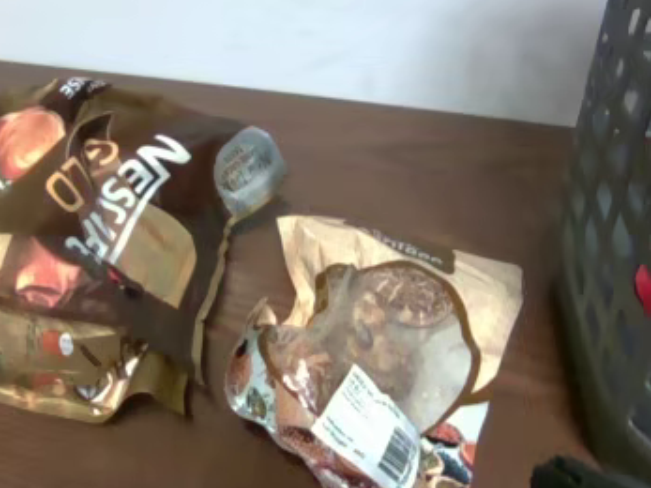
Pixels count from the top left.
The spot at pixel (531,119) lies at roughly 60.1 cm from the camera.
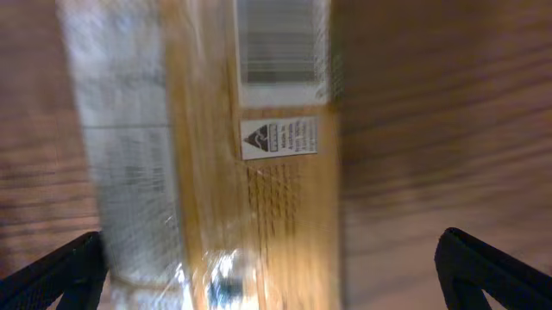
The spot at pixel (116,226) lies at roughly 8.4 cm from the camera.
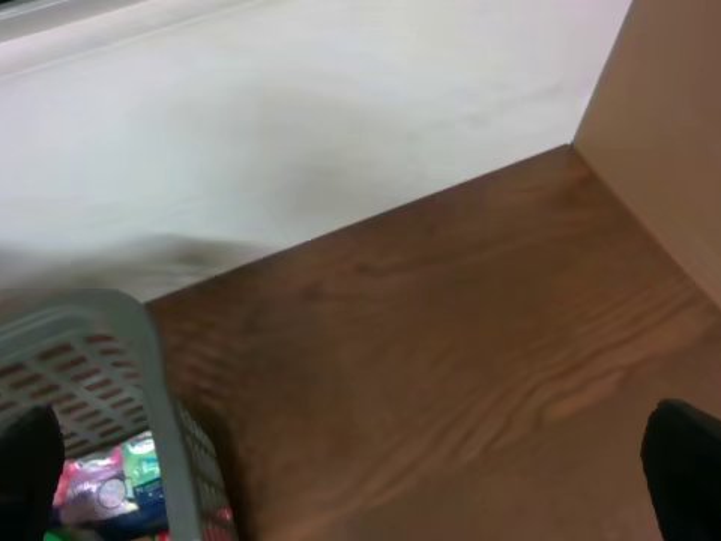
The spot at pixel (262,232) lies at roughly 65.6 cm from the camera.
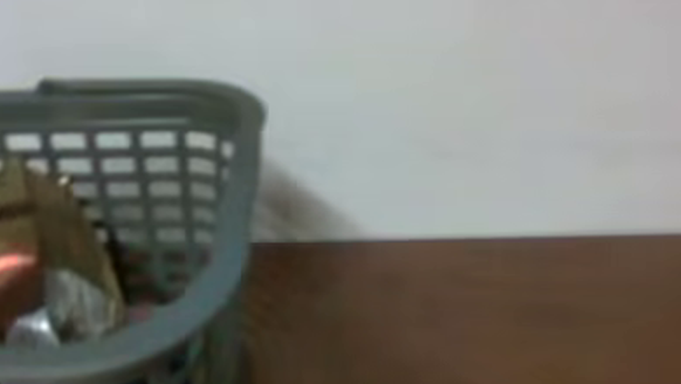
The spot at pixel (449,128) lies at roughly 67.3 cm from the camera.
